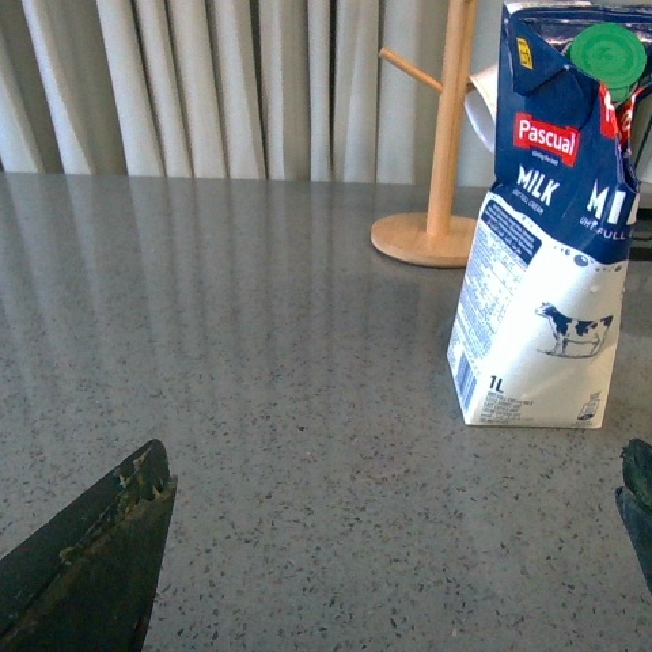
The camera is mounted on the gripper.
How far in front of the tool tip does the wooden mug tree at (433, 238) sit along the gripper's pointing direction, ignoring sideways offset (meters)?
0.411 meters along the approach axis.
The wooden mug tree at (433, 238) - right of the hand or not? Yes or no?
Yes.
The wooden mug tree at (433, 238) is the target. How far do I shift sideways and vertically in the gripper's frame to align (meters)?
The gripper should go 0.082 meters to the right and 0.108 meters down.
